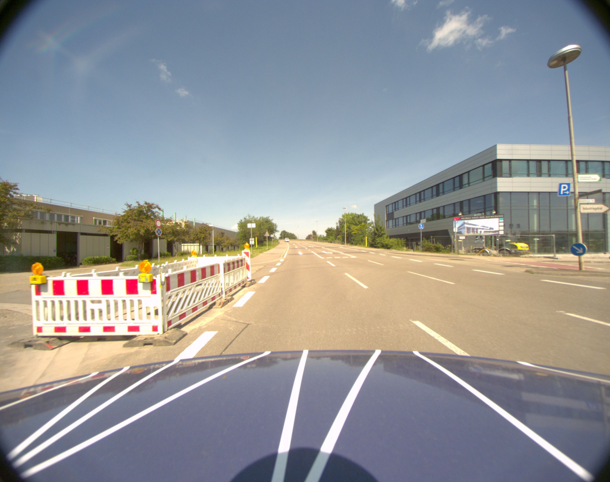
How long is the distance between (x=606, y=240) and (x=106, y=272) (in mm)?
55834

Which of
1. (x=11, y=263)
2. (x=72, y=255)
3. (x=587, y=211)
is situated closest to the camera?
(x=587, y=211)

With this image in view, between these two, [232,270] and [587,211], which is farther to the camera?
[587,211]

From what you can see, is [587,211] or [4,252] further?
[4,252]

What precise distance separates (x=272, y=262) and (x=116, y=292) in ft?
45.0

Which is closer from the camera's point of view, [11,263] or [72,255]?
[11,263]

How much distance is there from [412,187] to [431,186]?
6888mm

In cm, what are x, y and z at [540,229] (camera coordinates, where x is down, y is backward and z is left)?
(-186, -2885, -3152)

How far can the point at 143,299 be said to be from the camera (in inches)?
132

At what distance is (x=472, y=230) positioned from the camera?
21874mm

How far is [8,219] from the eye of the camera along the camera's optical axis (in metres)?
13.3

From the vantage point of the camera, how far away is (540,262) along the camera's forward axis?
16831 mm

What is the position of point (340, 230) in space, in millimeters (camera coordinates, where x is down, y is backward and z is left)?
(-3481, -57872, -9264)

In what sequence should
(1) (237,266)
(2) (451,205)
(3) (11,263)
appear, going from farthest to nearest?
(2) (451,205)
(3) (11,263)
(1) (237,266)

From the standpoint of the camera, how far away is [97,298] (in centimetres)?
339

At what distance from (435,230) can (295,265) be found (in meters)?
36.4

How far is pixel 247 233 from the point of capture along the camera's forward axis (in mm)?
43380

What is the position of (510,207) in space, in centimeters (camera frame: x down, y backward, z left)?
(-482, -2857, -2730)

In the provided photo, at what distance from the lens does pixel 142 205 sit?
62.5 feet

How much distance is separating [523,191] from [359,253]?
24.5 metres

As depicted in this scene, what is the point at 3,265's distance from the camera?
526 inches

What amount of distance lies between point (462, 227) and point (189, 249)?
40.9m

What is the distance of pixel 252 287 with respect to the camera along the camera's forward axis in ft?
25.5
